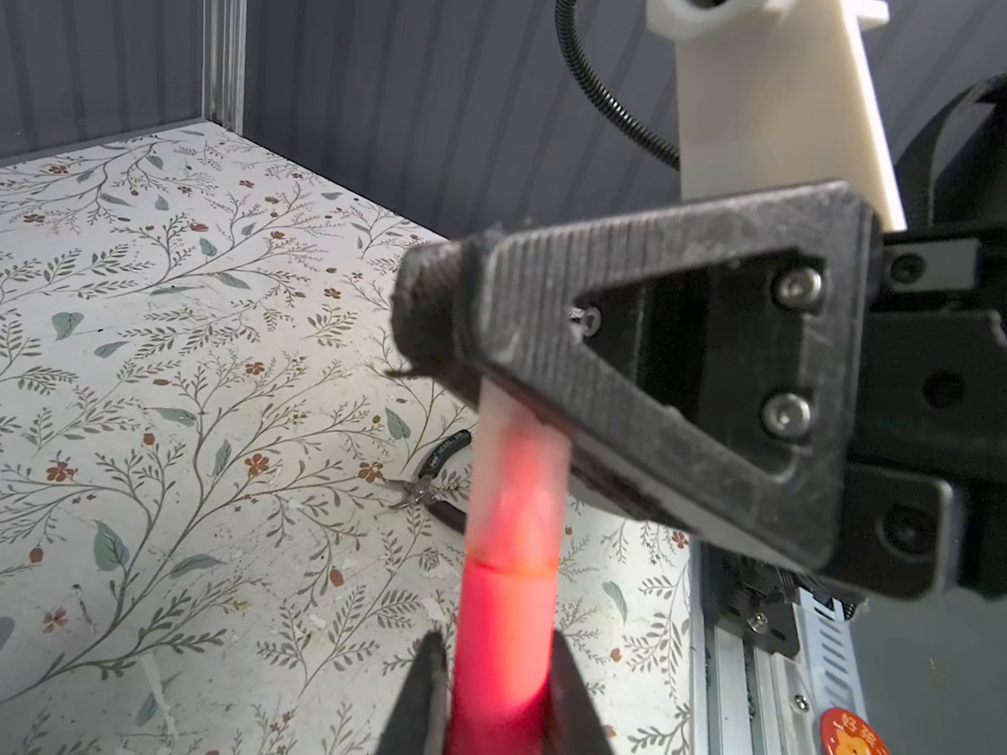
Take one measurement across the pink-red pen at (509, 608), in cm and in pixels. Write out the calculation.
Real span ~ 1.3 cm
Edges: (459, 604), (557, 613)
Span in pixels = sqrt((557 - 459)**2 + (613 - 604)**2) = 98 px
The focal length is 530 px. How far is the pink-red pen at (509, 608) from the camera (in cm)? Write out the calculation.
Distance = focal length * real span / span in pixels = 530 * 1.3 / 98 = 7.0 cm
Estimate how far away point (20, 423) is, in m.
0.320
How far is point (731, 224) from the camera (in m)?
0.079
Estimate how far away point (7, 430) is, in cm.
31.5
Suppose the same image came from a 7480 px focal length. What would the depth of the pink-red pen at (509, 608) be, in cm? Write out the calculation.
Distance = focal length * real span / span in pixels = 7480 * 1.3 / 98 = 99.2 cm
